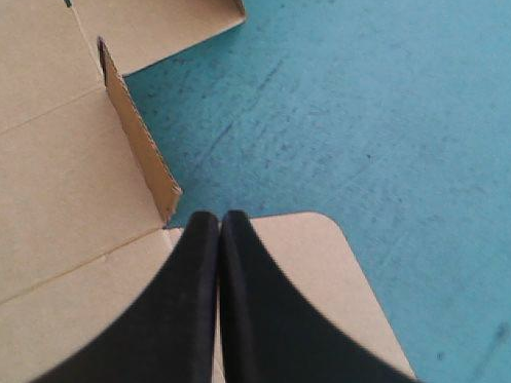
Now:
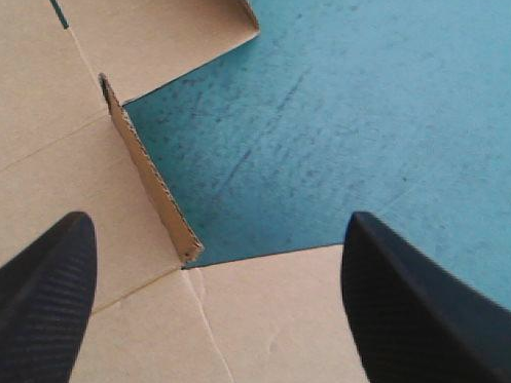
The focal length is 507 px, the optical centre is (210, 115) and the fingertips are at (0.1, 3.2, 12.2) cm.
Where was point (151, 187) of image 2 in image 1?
[140, 150]
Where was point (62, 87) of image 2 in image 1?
[62, 60]
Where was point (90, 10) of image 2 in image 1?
out of view
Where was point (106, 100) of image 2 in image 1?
[102, 64]
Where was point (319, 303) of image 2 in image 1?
[285, 264]
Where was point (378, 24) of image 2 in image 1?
[353, 16]
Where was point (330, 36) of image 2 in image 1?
[309, 25]
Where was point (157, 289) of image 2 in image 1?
[140, 246]
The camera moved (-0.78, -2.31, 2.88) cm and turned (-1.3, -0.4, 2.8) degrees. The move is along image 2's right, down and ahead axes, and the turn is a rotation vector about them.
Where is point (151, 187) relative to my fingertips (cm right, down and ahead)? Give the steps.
Same point in image 1: (140, 150)
Lens distortion: small
Corrected for the turn = (140, 150) rotated by (1.3, 0.4, -2.8) degrees = (145, 142)
Disparity in y = 142 - 187 = -45 px
Pixels from centre = 142 - 115 = 27 px
Depth = (focal length * move down - pixels from centre * move ahead) / disparity = (507 * (-2.31) - 27 * 2.88) / (-45) = (-1171.17 - 77.76) / (-45) = -1248.93 / (-45) = 27.8 cm
Right of the camera = (x - centre x) * depth / focal length = (151 - 210) * 27.8 / 507 = -3.2 cm
Down from the camera = (y - centre y) * depth / focal length = (187 - 115) * 27.8 / 507 = 3.9 cm
From the fingertips = (right, down, depth) - fingertips = (-3.2, 3.9, 27.8) - (0.1, 3.2, 12.2) = (-3.3, 0.7, 15.6) cm
Would closing now pinch that exact spot? no
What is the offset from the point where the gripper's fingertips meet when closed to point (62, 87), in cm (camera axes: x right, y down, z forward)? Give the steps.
Same point in image 1: (62, 60)
Lens distortion: small
Corrected for the turn = (62, 60) rotated by (1.3, 0.4, -2.8) degrees = (63, 56)
Disparity in y = 56 - 87 = -31 px
Pixels from centre = 56 - 115 = -59 px
Depth = (focal length * move down - pixels from centre * move ahead) / disparity = (507 * (-2.31) - (-59) * 2.88) / (-31) = (-1171.17 - (-169.92)) / (-31) = -1001.25 / (-31) = 32.3 cm
Right of the camera = (x - centre x) * depth / focal length = (62 - 210) * 32.3 / 507 = -9.4 cm
Down from the camera = (y - centre y) * depth / focal length = (87 - 115) * 32.3 / 507 = -1.8 cm
From the fingertips = (right, down, depth) - fingertips = (-9.4, -1.8, 32.3) - (0.1, 3.2, 12.2) = (-9.5, -5.0, 20.1) cm
Would closing now pinch that exact spot? no
